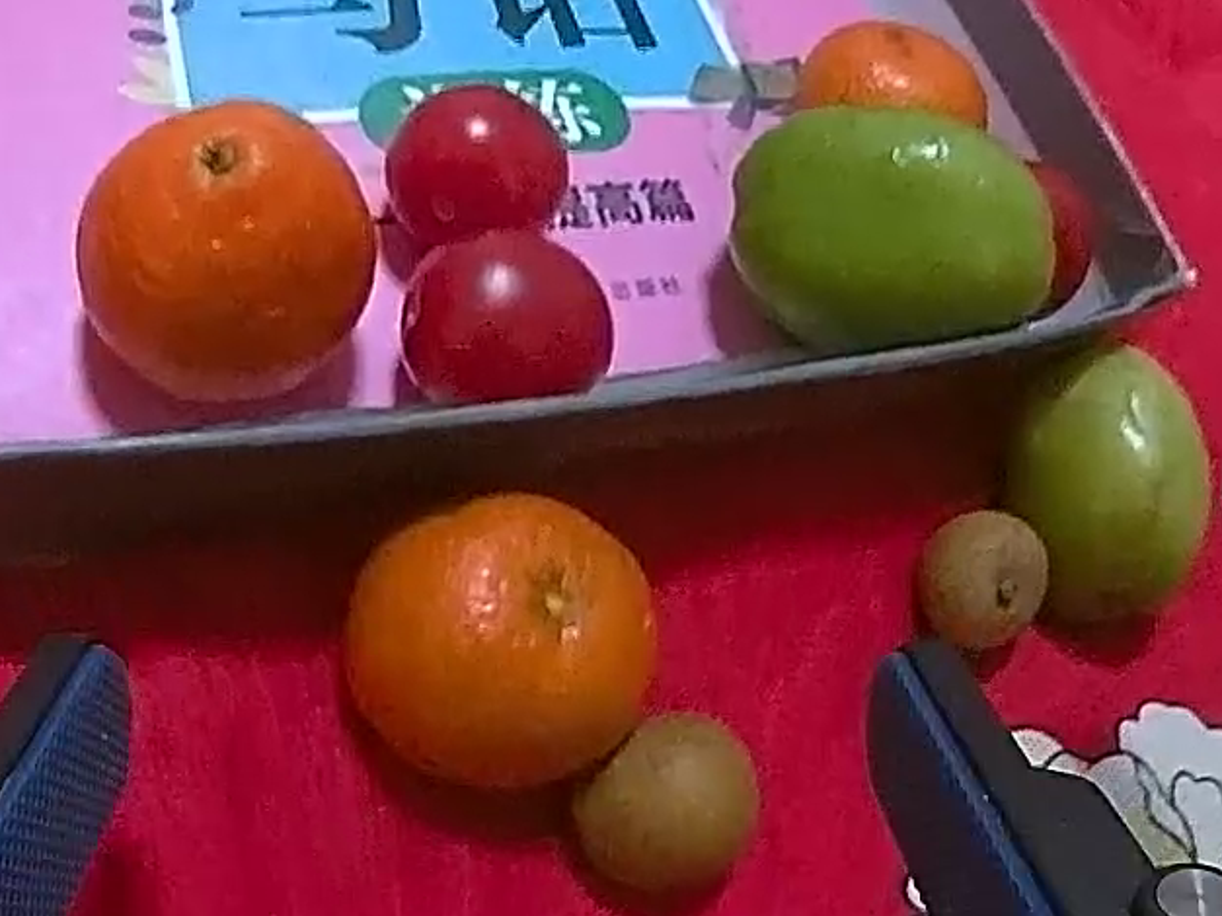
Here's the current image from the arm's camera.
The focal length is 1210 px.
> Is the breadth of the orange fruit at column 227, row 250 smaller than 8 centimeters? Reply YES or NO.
YES
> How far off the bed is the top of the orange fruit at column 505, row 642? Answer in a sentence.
Its top is 2.5 centimeters up.
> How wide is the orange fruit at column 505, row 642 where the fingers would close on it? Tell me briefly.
3.9 centimeters
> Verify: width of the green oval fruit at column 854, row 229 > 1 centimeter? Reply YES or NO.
YES
